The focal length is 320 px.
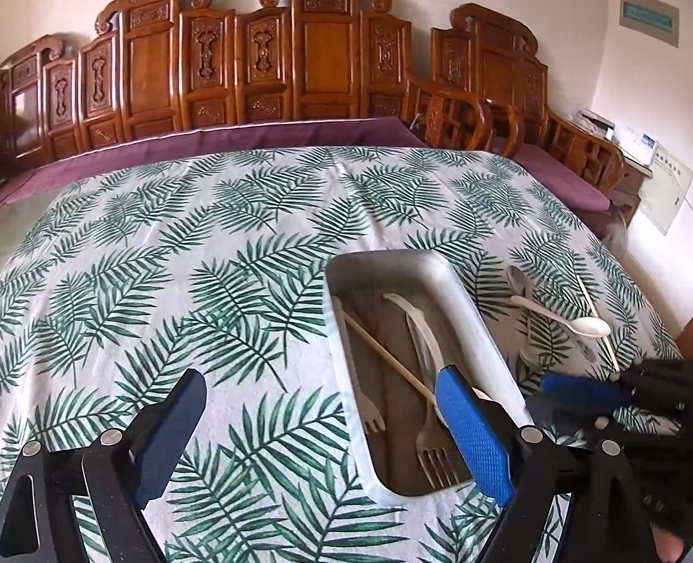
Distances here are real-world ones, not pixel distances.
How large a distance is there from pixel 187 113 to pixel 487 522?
136.6 cm

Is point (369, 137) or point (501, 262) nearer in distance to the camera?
point (501, 262)

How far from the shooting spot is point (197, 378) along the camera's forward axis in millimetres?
101

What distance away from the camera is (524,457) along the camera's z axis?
0.215 feet

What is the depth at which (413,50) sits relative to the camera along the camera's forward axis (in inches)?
41.92

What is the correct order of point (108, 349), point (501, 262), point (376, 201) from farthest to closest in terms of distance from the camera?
point (376, 201), point (501, 262), point (108, 349)

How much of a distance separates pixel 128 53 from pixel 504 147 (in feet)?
4.602

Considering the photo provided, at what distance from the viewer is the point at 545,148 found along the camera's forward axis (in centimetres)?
129.4

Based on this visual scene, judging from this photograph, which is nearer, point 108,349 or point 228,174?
point 108,349

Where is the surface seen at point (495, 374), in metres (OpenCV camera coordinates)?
(0.118, 0.072, 0.223)

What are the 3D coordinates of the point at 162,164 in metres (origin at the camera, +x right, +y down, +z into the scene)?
(-0.360, -0.234, 0.521)

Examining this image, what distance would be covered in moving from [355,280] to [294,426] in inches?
5.78

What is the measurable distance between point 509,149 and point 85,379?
103.5cm

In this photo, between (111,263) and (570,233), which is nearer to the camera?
(111,263)

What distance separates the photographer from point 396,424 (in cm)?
22.8

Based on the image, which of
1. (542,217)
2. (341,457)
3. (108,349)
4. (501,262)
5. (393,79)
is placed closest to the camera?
(341,457)

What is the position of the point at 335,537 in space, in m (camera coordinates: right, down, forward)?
(-0.003, 0.171, 0.161)

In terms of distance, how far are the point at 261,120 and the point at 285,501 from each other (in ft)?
4.013

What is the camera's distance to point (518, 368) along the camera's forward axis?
10.76 inches

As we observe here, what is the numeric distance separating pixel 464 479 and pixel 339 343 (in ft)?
0.482

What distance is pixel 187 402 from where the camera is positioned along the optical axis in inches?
3.61

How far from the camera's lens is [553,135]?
1.233m

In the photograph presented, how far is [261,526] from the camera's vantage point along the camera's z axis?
161 mm
